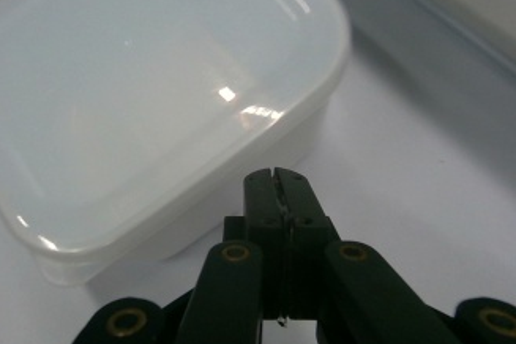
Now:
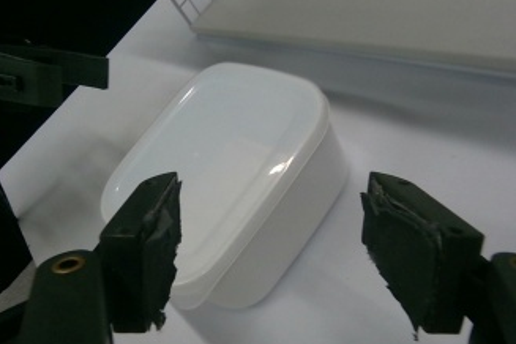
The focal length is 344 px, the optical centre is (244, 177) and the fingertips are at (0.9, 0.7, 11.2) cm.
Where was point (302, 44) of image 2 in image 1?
out of view
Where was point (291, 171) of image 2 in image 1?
[274, 131]
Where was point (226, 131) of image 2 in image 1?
[188, 23]
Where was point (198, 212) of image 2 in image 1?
[113, 139]
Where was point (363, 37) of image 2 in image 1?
out of view
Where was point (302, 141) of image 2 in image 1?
[301, 94]
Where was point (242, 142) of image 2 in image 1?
[210, 53]
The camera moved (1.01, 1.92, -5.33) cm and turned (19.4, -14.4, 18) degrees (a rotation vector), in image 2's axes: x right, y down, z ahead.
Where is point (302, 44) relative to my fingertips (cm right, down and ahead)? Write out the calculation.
In image 1: out of view, so can't triangulate
Estimated depth ≈ 27.9 cm
Right of the camera = (x - centre x) * depth / focal length = (302 - 244) * 27.9 / 344 = 4.7 cm
Down from the camera = (y - centre y) * depth / focal length = (44 - 177) * 27.9 / 344 = -10.8 cm
From the fingertips = (right, down, depth) - fingertips = (4.7, -10.8, 27.9) - (0.9, 0.7, 11.2) = (3.8, -11.5, 16.7) cm
Is that point where the fingertips would close? no
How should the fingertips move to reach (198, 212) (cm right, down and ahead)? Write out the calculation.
In image 1: (113, 139)
Lens distortion: small
With the camera's turn undone = (113, 139) rotated by (-19.4, 14.4, -18) degrees = (215, 283)
Shift in y = 283 - 212 = 71 px
Pixels from centre = 283 - 177 = 106 px
Depth = (focal length * move down - pixels from centre * move ahead) / shift = (344 * 1.92 - 106 * (-5.33)) / 71 = (660.48 - (-564.98)) / 71 = 1225.46 / 71 = 17.3 cm
Right of the camera = (x - centre x) * depth / focal length = (198 - 244) * 17.3 / 344 = -2.3 cm
Down from the camera = (y - centre y) * depth / focal length = (212 - 177) * 17.3 / 344 = 1.8 cm
From the fingertips = (right, down, depth) - fingertips = (-2.3, 1.8, 17.3) - (0.9, 0.7, 11.2) = (-3.2, 1.1, 6.1) cm
Is that point where the fingertips would close? no
